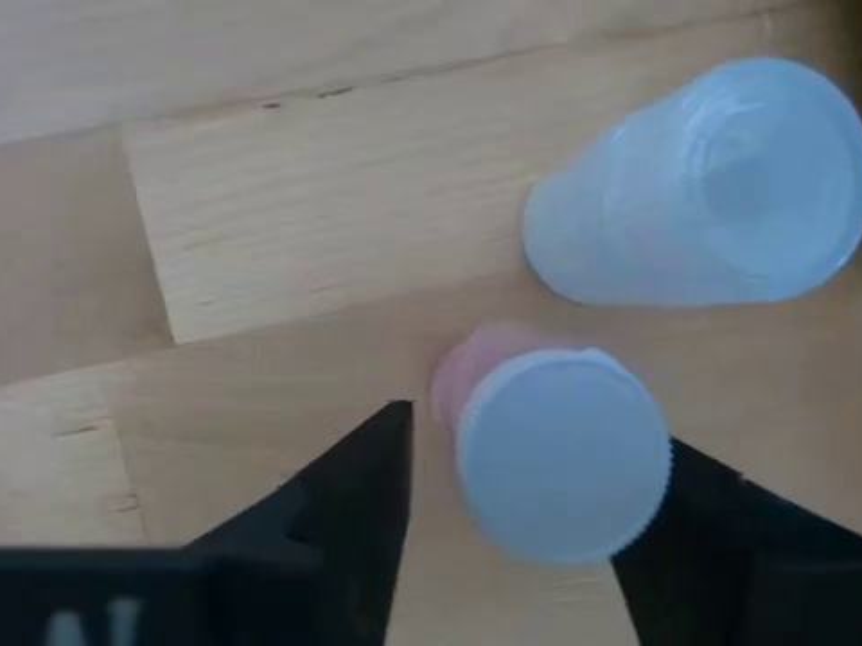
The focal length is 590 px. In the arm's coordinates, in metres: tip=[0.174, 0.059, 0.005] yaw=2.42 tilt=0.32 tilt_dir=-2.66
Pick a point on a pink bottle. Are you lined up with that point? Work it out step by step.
Pink bottle: pixel (561, 447)
Going straight down, the gripper lands at: (509, 419)
Error right in the image ≈ -0.002 m
Error up in the image ≈ 0.005 m, after correcting for the viewing angle (in raw pixels, the point is below the landing spot)
Image right, in the arm's axes = (cos(yaw), sin(yaw)) = (cos(2.42), sin(2.42)) = (-0.751, 0.661)
Image up, in the arm's axes = (-sin(yaw), cos(yaw)) = (-0.661, -0.751)
Move = error right × image right + error up × image up = -0.002 × (-0.751, 0.661) + 0.005 × (-0.661, -0.751) = (-0.002, -0.005) m
Goal = tip + move = (0.174, 0.059) + (-0.002, -0.005) = (0.172, 0.054) m
Length of the move = √((-0.002)² + (-0.005)²) = 0.005 m
Lined up (within 0.02 m)? 0.005 < 0.02, so yes
